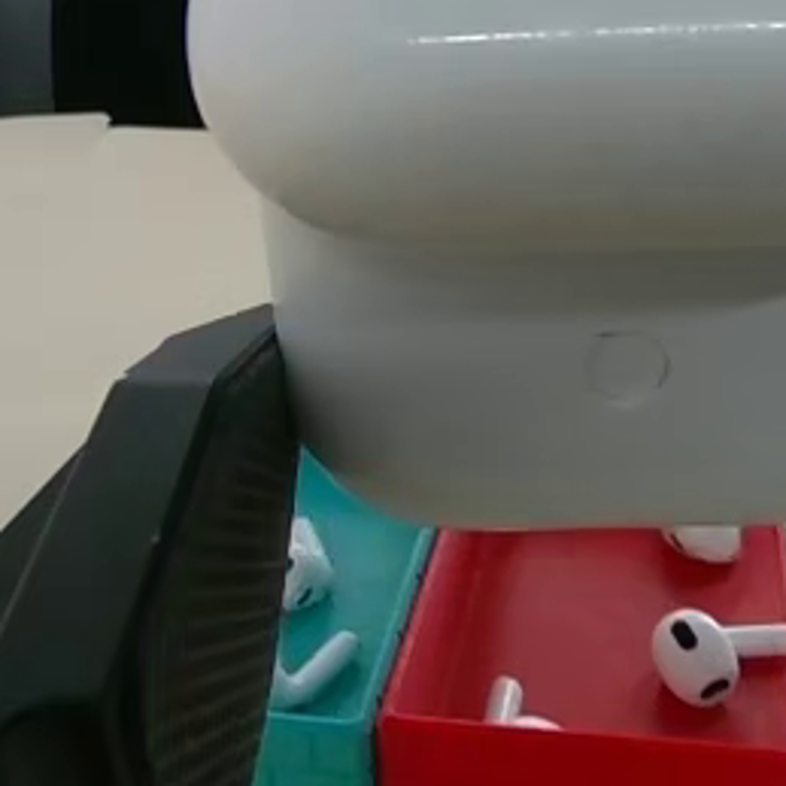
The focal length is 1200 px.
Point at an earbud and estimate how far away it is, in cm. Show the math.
Position in the image: (699, 653)
Opposite edges: (713, 702), (725, 630)
Apparent span = √((725 − 713)² + (702 − 630)²) = 73 px
Real span ≈ 1.6 cm
Distance = focal length × real span / apparent span = 1200 × 1.6 / 73 = 26.3 cm
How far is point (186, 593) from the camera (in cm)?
6.8
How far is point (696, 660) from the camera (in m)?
0.253
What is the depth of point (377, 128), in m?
0.073
